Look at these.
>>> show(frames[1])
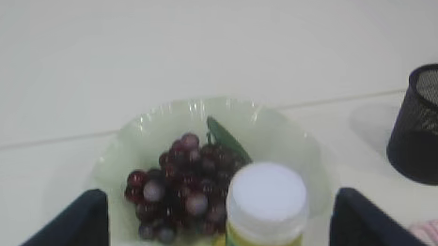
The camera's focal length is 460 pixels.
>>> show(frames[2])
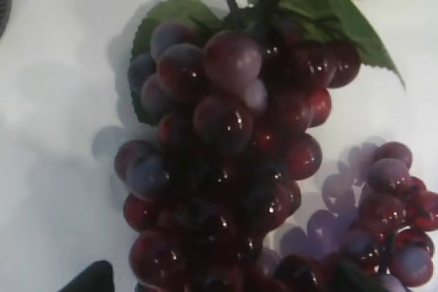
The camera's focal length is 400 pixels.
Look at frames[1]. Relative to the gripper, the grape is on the left.
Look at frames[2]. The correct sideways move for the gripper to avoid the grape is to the right.
